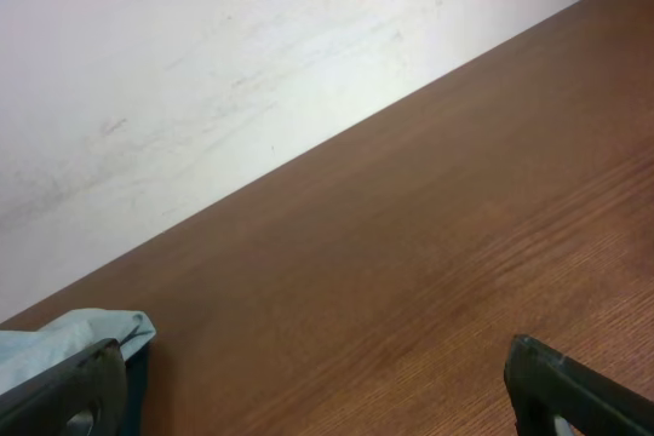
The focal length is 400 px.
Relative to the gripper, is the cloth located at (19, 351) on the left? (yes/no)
Yes.

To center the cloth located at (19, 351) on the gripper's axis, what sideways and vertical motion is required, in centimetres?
Left 20.9 centimetres, then down 13.1 centimetres.

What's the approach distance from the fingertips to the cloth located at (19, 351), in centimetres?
About 13.2 centimetres.

